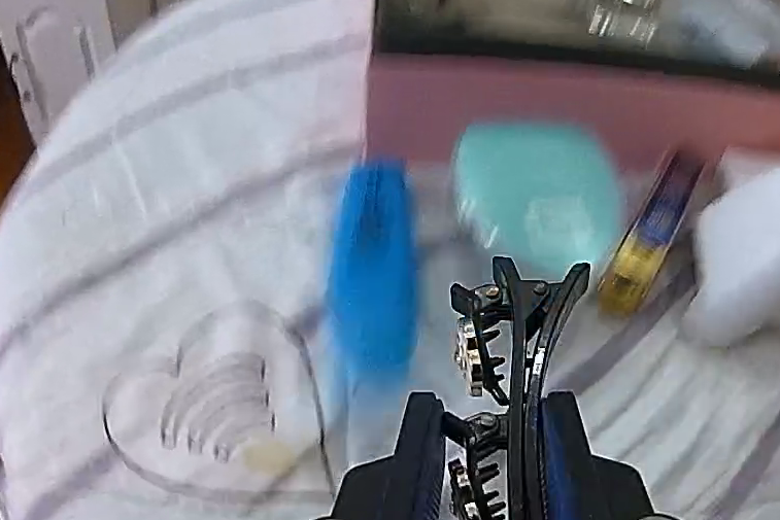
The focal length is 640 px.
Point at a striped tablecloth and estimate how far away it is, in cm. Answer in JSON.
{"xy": [757, 499], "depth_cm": 16.3}
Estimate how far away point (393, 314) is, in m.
0.172
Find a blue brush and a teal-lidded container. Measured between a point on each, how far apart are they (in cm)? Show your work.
Blue brush: pixel (376, 273), depth: about 17.9 cm
Teal-lidded container: pixel (538, 201), depth: about 19.0 cm
Difference in the image plane: about 5.1 cm
Depth difference = 19.0 - 17.9 = 1.1 cm
Straight-line distance = sqrt(difference in the image plane^2 + depth difference^2) = sqrt(5.1^2 + 1.1^2) = 5.2 cm
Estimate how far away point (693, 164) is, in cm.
24.4
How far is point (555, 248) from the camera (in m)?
0.180
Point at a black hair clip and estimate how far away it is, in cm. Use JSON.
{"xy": [520, 458], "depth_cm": 10.4}
